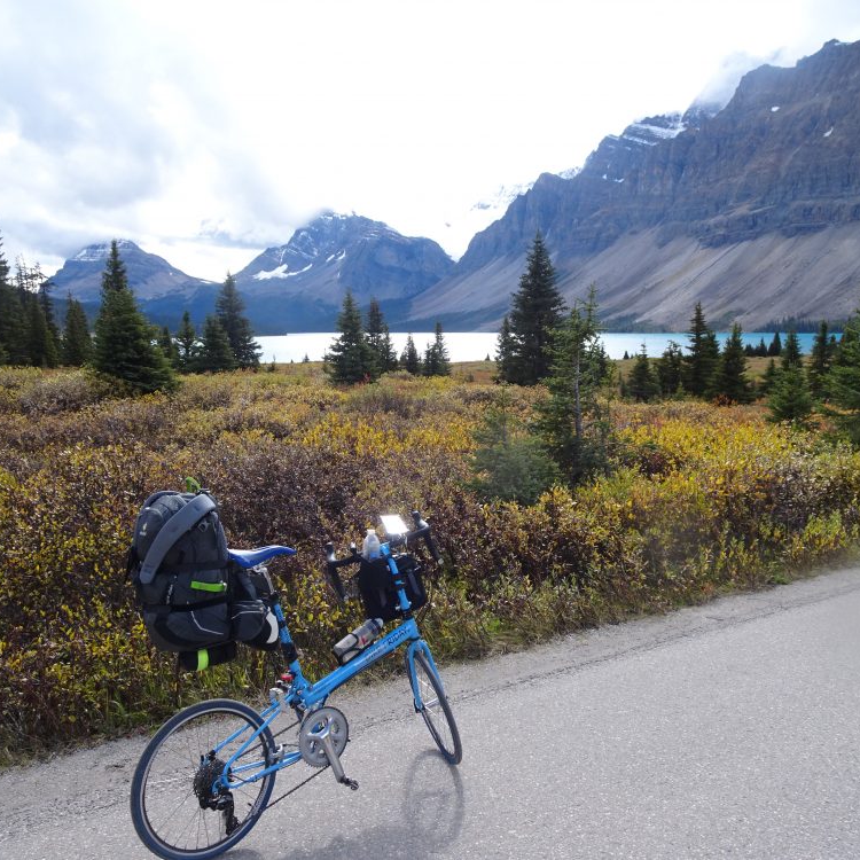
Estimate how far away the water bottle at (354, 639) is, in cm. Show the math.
Endpoints: (336, 658), (382, 621)
Real size ≈ 35.6 cm
Size in the image = √((382 − 336)² + (658 − 621)²) = 59 px
Focal length ≈ 580 px
Depth = focal length × real size / size in the image = 580 × 35.6 / 59 = 350.0 cm
